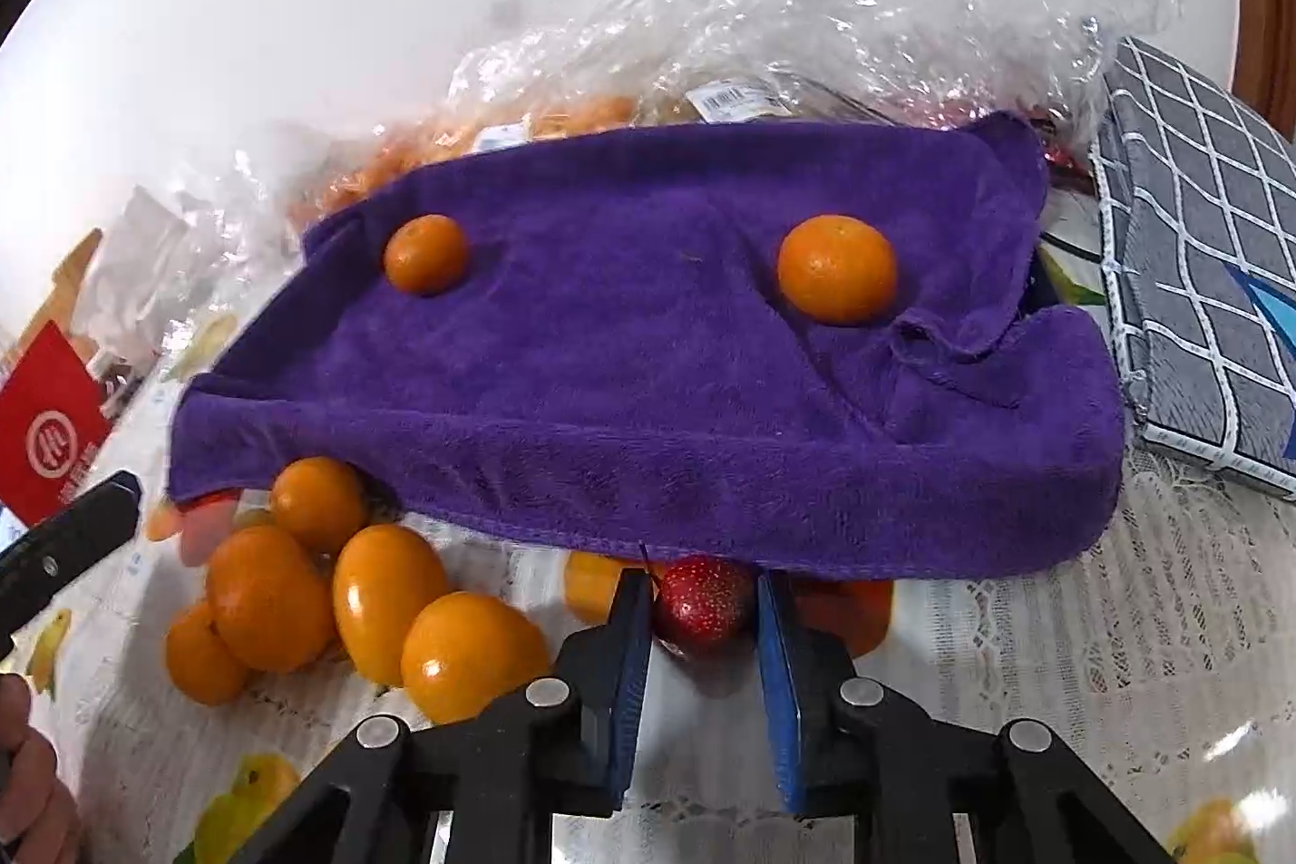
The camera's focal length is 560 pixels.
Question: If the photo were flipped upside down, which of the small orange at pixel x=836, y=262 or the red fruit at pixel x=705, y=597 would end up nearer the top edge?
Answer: the red fruit

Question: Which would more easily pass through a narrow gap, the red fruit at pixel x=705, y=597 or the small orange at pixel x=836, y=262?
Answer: the red fruit

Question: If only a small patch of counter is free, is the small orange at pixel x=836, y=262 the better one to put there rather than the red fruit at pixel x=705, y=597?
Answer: no

